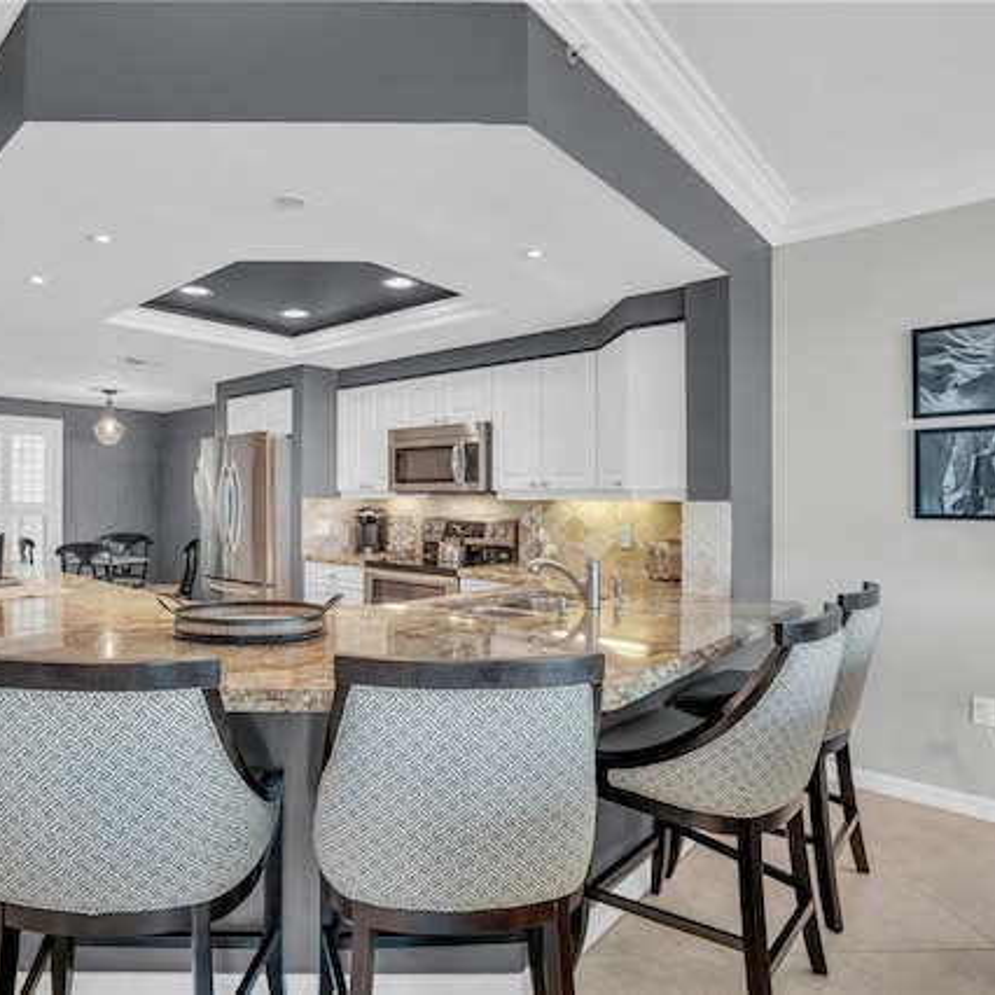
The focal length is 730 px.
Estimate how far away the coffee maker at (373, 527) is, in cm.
569.7
